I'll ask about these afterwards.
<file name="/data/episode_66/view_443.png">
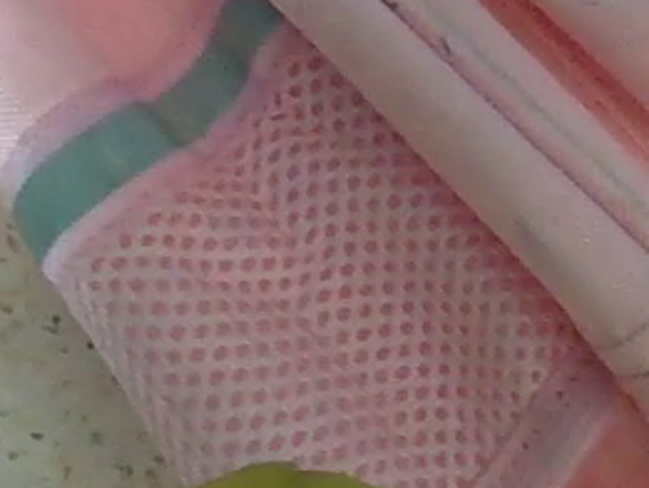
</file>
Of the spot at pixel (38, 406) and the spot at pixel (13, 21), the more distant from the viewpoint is the spot at pixel (38, 406).
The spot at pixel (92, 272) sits 0.132 m from the camera.
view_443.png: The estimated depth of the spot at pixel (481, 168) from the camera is 0.122 m.
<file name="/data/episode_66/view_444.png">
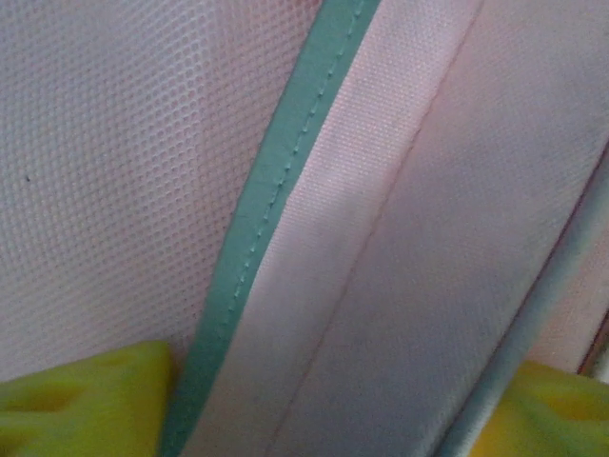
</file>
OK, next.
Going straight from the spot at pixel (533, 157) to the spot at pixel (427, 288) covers 0.033 m.
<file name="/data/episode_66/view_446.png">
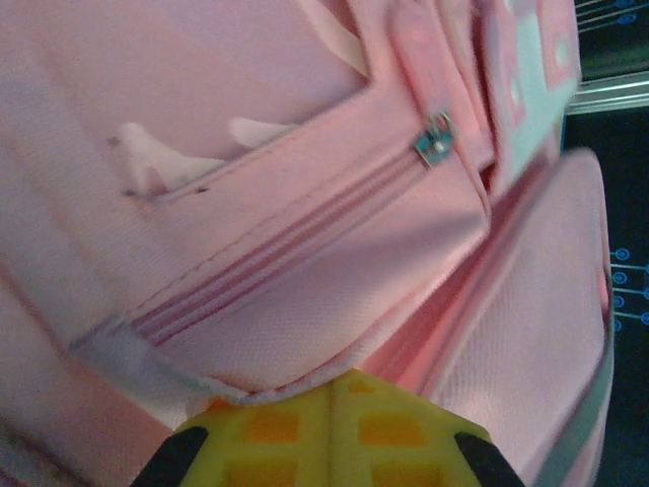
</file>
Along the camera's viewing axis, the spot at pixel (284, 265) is 0.091 m out.
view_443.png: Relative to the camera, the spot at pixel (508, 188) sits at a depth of 0.121 m.
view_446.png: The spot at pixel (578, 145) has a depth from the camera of 0.663 m.
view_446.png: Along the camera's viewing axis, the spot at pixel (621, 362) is 0.593 m out.
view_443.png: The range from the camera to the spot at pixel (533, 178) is 0.121 m.
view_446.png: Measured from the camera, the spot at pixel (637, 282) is 0.592 m away.
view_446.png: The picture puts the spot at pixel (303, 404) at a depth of 0.071 m.
